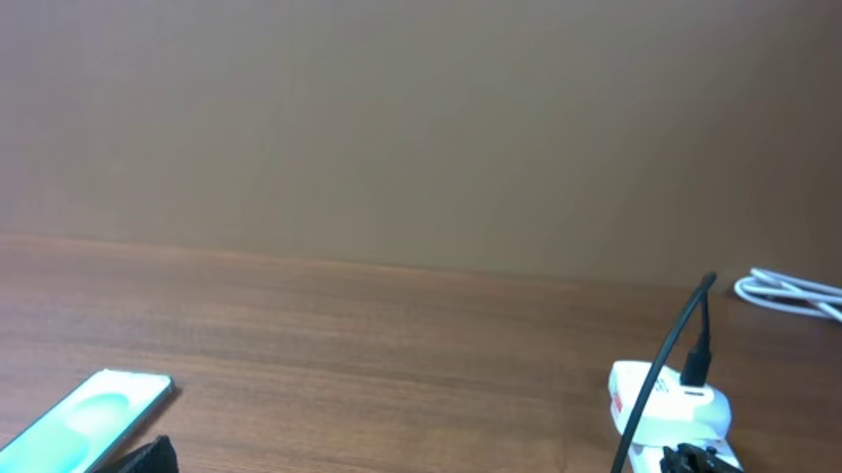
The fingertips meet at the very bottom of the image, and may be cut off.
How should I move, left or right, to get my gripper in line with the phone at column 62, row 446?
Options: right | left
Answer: left
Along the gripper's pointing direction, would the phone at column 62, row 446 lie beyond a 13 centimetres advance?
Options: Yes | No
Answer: Yes
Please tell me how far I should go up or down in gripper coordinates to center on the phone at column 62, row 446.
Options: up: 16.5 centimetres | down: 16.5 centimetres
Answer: down: 16.5 centimetres
